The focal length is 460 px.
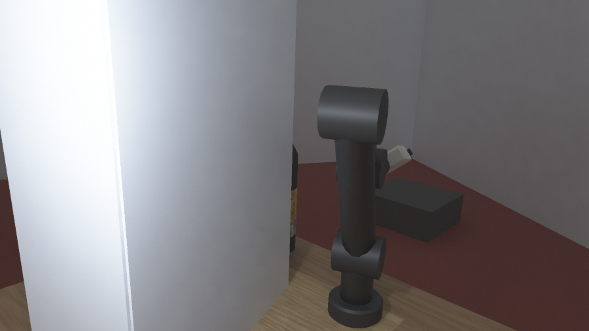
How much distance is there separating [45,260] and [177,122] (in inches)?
8.73

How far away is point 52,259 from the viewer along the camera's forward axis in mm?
524

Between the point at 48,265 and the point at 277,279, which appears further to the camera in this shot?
the point at 277,279

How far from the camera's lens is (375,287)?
937 millimetres

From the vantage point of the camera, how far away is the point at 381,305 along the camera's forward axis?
2.684 feet

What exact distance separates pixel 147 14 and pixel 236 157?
25.5 cm

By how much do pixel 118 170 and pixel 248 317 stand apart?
0.422m

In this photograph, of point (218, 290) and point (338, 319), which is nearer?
point (218, 290)

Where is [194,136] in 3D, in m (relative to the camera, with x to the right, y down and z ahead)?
(-0.123, -0.036, 0.558)

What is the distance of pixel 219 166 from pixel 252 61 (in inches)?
6.43

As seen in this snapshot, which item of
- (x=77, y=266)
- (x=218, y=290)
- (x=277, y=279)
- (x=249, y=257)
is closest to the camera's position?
(x=77, y=266)

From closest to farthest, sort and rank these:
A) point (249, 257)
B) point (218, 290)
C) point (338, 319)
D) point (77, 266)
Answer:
point (77, 266) → point (218, 290) → point (249, 257) → point (338, 319)

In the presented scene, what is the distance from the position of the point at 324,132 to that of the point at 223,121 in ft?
0.456

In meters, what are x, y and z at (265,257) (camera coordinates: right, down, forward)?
(-0.051, 0.162, 0.807)

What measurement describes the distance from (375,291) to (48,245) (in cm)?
56.6

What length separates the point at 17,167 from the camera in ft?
1.667

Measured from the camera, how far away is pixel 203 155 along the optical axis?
582 mm

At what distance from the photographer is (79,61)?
43.2 cm

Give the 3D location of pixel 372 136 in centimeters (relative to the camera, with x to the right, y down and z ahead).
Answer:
(10.3, -3.8, 60.7)

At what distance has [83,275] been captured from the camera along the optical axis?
0.509m

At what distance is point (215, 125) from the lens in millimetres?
598

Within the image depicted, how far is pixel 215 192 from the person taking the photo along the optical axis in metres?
0.621

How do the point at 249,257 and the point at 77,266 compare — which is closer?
the point at 77,266
